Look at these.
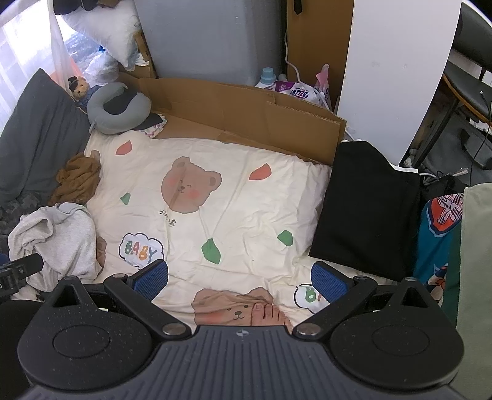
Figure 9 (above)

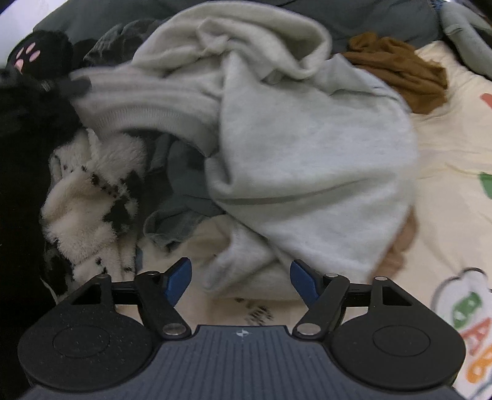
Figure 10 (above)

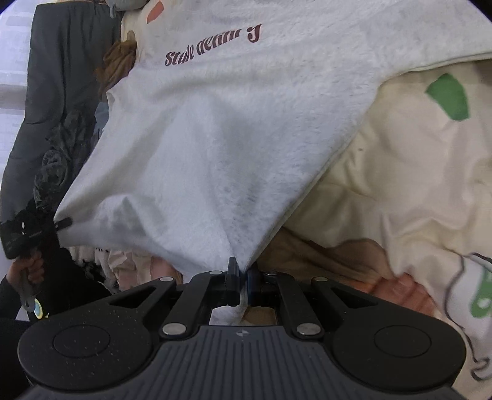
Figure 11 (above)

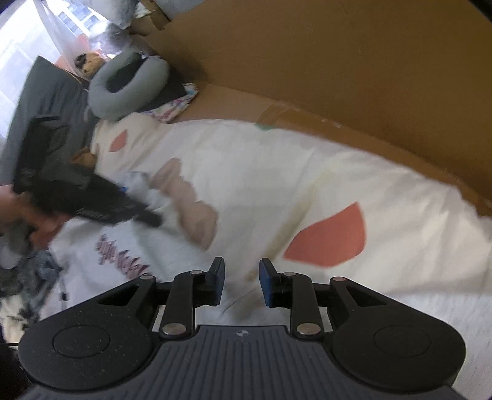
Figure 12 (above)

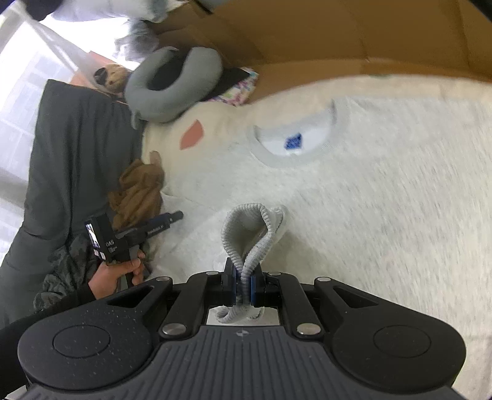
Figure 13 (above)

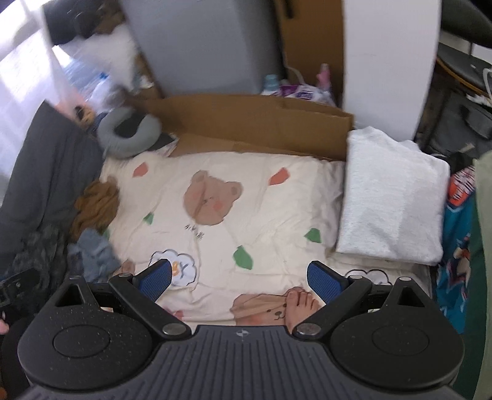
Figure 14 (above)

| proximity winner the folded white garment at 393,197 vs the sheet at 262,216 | the folded white garment |
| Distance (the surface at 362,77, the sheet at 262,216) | 50 cm |
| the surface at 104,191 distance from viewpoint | 83 cm |
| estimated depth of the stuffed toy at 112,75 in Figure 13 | 56 cm |
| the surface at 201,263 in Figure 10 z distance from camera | 24 cm |
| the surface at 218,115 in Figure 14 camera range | 85 cm |
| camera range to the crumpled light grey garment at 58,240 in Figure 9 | 58 cm |
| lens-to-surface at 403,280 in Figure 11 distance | 15 cm |
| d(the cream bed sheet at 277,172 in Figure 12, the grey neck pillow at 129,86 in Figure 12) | 51 cm |
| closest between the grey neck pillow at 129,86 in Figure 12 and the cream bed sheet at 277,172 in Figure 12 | the cream bed sheet |
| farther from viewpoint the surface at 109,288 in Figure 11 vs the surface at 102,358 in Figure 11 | the surface at 109,288 in Figure 11 |
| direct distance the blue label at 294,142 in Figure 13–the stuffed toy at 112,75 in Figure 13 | 65 cm |
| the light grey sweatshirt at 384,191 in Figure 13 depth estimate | 23 cm |
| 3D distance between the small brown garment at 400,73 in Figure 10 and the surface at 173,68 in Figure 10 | 33 cm |
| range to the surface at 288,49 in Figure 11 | 22 cm |
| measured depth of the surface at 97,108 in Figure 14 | 87 cm |
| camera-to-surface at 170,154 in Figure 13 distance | 53 cm |
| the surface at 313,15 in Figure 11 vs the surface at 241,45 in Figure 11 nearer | the surface at 313,15 in Figure 11 |
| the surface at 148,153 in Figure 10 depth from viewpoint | 31 cm |
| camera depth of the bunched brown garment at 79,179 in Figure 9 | 71 cm |
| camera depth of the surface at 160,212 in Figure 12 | 30 cm |
